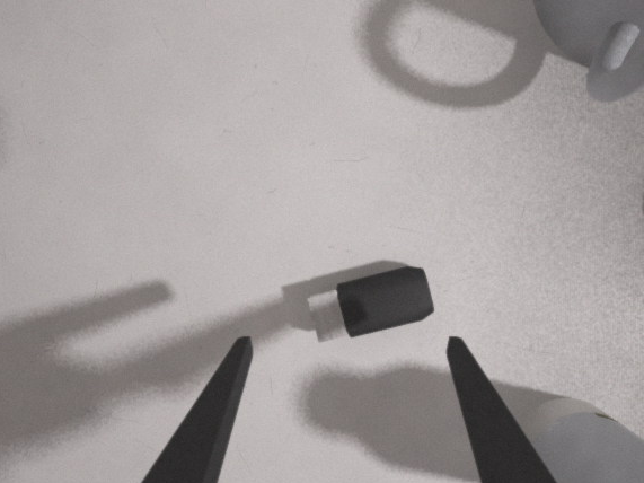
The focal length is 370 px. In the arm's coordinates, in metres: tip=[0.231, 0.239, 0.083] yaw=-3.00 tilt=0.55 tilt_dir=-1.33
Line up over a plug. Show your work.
Plug: pixel (372, 304)
Where the gripper would land: (354, 323)
Error right in the image: about 0.007 m
Error up in the image: about 0.008 m
Image right, in the arm's axes = (cos(yaw), sin(yaw)) = (cos(-3.00), sin(-3.00)) = (-0.990, -0.141)
Image up, in the arm's axes = (-sin(yaw), cos(yaw)) = (0.141, -0.990)
Move = error right * image right + error up * image up = 0.007 * (-0.990, -0.141) + 0.008 * (0.141, -0.990) = (-0.006, -0.009) m
Target = tip + move = (0.231, 0.239) + (-0.006, -0.009) = (0.225, 0.230) m
Distance to move = sqrt((-0.006)^2 + (-0.009)^2) = 0.011 m
Lined up to begin with (within 0.02 m)? 0.011 < 0.02, so yes
